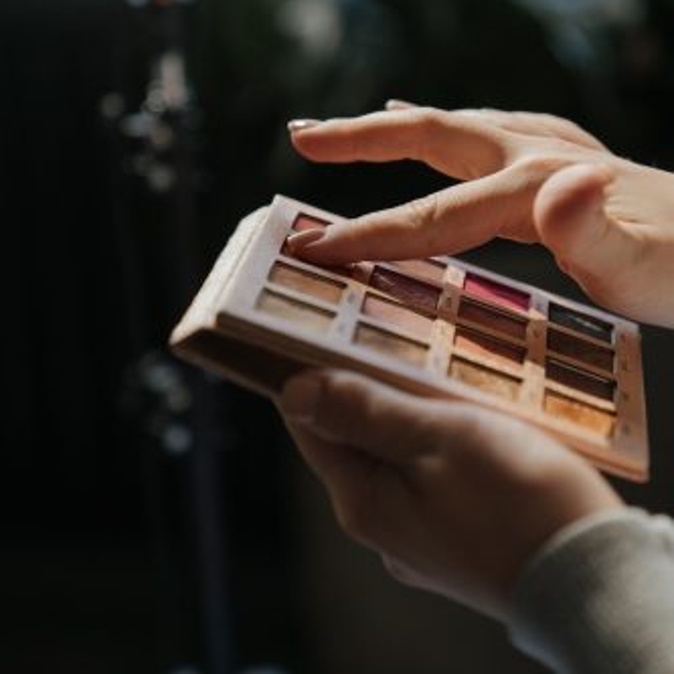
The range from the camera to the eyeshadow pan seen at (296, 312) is 63.5 centimetres.
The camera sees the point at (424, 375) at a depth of 62.8 centimetres.
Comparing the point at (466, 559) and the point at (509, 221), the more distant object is the point at (509, 221).
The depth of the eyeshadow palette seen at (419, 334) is 65.8 centimetres.
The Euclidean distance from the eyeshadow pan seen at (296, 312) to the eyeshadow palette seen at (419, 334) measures 4.9 centimetres.
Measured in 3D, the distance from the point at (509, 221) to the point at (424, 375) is 10.6 centimetres.
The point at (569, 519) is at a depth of 59.1 centimetres.
